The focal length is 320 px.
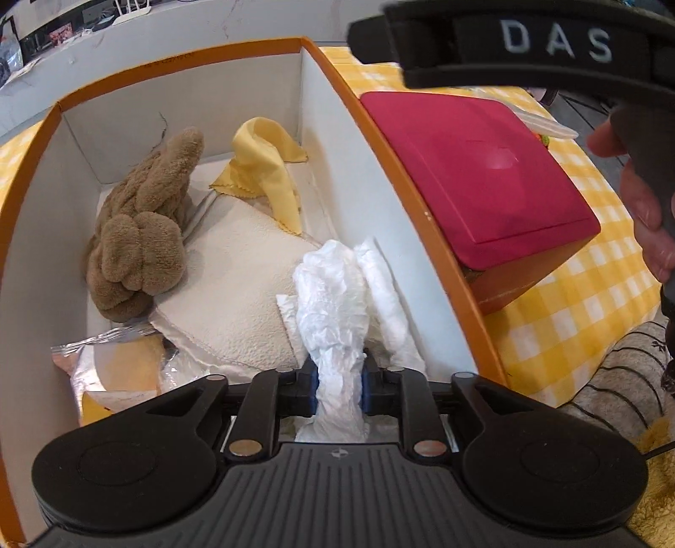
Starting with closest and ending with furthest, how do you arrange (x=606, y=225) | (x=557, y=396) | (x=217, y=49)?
(x=217, y=49) → (x=557, y=396) → (x=606, y=225)

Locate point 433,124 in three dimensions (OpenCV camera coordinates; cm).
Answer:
(4.5, -7.6, 13.5)

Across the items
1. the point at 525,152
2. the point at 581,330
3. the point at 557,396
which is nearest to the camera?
the point at 525,152

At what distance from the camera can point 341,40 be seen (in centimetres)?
127.5

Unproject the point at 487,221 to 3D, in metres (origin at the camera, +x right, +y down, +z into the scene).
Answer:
(0.056, -0.023, 0.109)

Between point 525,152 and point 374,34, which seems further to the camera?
point 525,152

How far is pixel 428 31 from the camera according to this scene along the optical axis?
0.062 meters

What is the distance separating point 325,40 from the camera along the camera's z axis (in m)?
1.254

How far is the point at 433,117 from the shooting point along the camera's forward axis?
138mm

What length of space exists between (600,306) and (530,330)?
0.382ft

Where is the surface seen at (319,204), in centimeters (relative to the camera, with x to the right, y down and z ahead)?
(-1.5, -5.7, 23.0)

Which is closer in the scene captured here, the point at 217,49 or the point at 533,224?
the point at 533,224

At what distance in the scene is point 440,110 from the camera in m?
0.143

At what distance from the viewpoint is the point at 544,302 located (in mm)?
240

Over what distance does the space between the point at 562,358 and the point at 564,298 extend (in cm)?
6.0

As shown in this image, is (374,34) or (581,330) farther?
(581,330)

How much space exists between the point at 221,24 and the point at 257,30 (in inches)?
7.07

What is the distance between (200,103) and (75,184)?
133 millimetres

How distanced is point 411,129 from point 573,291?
0.243m

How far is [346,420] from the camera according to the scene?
0.099 meters

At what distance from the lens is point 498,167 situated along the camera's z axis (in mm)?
127

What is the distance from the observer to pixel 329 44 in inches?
48.94

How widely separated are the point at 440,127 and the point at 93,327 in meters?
0.258
